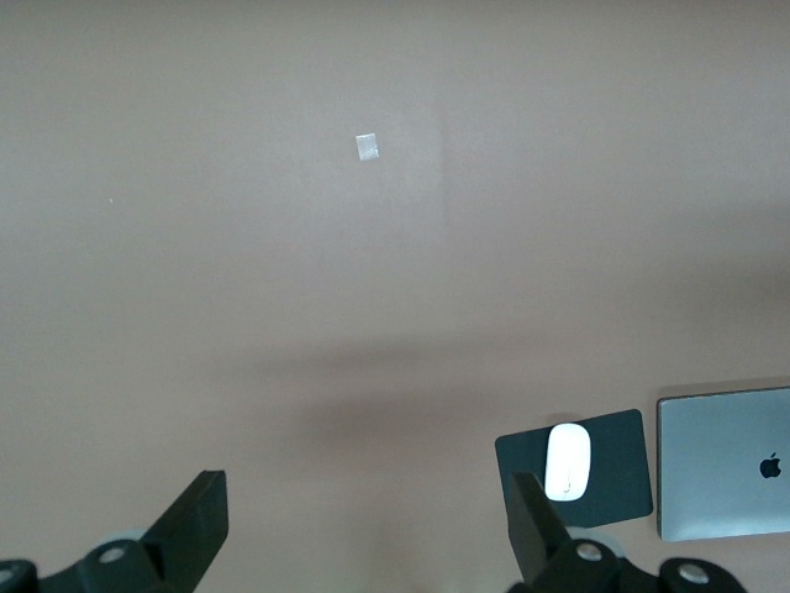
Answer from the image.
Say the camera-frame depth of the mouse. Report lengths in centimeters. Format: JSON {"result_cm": 64.7}
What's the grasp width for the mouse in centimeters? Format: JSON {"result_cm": 5.9}
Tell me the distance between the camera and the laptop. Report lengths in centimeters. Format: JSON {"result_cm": 66.6}
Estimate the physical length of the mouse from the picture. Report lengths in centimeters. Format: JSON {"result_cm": 11.0}
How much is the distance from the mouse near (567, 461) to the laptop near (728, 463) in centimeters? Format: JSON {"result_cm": 23.6}
